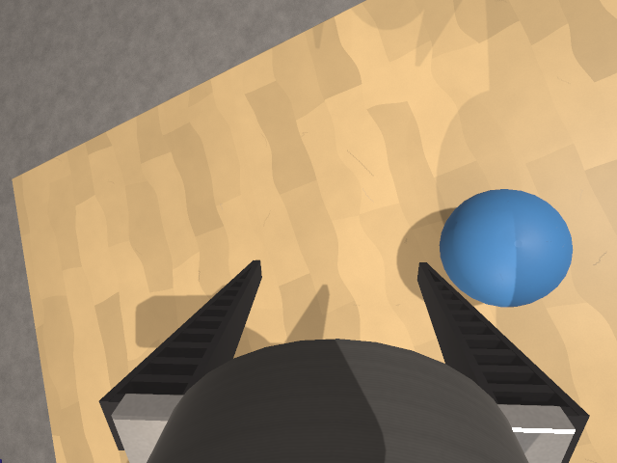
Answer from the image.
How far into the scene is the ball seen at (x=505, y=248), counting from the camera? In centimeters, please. Maybe 15.8 cm.
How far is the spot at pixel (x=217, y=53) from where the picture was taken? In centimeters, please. 145.8 cm.
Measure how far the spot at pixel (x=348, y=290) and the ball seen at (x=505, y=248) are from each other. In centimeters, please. Roughly 11.5 cm in a straight line.
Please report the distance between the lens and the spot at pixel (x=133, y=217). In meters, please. Maybe 0.310 m.
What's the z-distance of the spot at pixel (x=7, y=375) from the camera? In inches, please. The spot at pixel (x=7, y=375) sits about 64.0 in away.
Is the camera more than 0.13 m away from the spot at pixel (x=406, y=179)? Yes.
